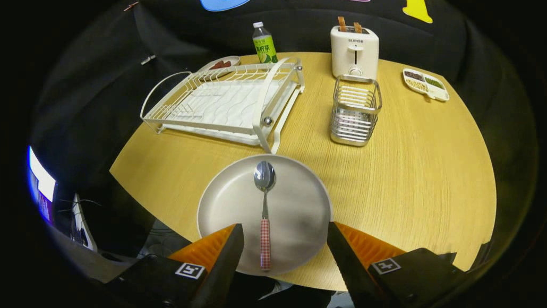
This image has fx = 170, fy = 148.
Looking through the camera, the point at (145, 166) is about 15.3 in away.
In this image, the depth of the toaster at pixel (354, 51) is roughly 11.8 in.
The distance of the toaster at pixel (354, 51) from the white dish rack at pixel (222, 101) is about 14.2 in.
